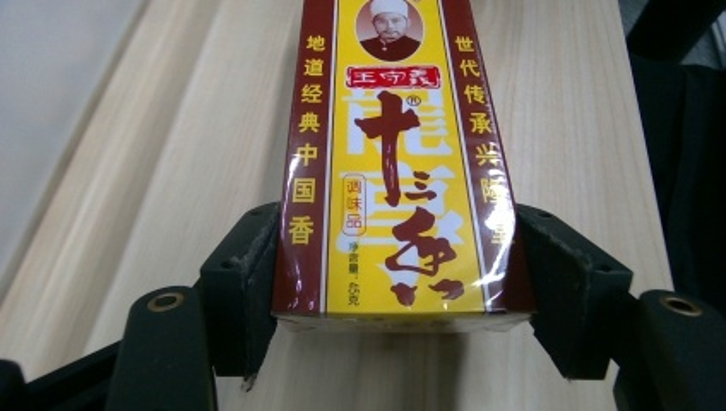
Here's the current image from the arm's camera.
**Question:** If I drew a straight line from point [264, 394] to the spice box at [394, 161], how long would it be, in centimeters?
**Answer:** About 8 cm.

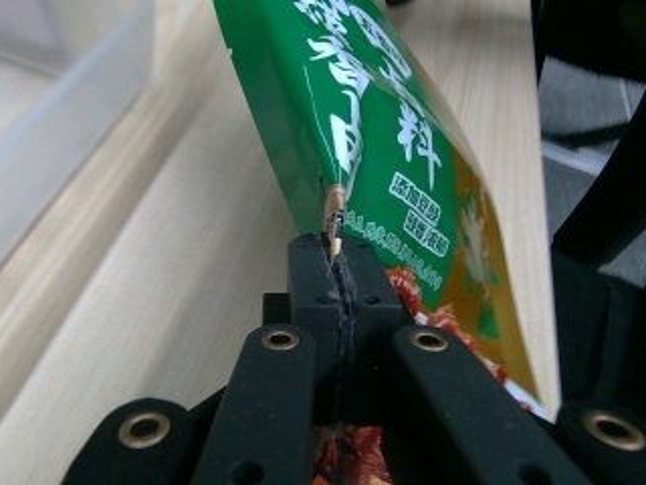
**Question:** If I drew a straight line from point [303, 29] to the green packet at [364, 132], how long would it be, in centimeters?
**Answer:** About 3 cm.

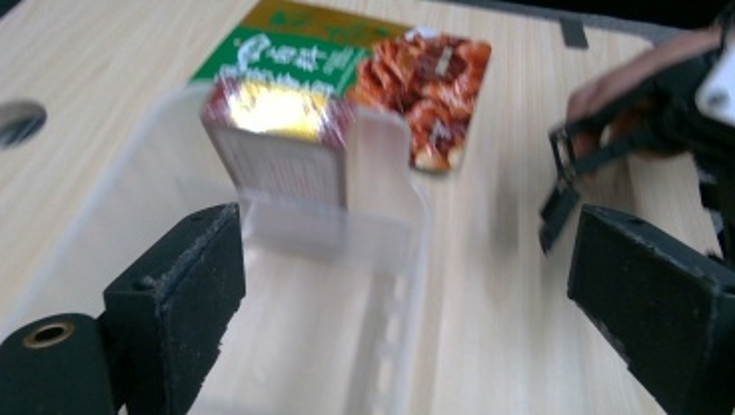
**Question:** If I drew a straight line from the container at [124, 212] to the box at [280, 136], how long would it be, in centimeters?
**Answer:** About 9 cm.

